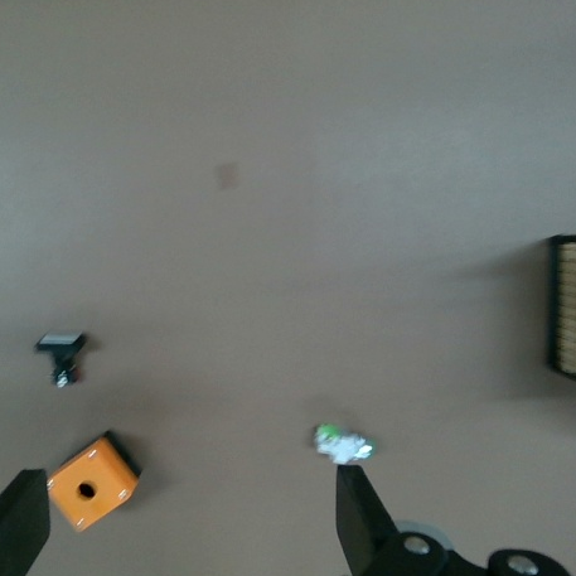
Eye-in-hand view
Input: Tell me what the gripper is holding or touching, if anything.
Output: The gripper doesn't appear to be holding anything, though the orange block and the shiny crumpled item are close to its fingers.
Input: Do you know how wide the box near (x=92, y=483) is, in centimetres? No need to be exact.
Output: About 9 cm across.
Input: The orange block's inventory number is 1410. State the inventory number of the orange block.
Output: The orange block's inventory number is 1410.
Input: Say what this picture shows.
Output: It shows a robot gripper's view of a grey surface with a few scattered small objects.
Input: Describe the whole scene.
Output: A plain grey surface fills most of the view, with a few small objects spread across it. An orange block with a dark hole and a small black item are on the left, a crumpled shiny silver and green item is near the bottom, and a dark-framed object with a tan ridged face is cut off at the right edge. Black gripper parts show along the bottom.
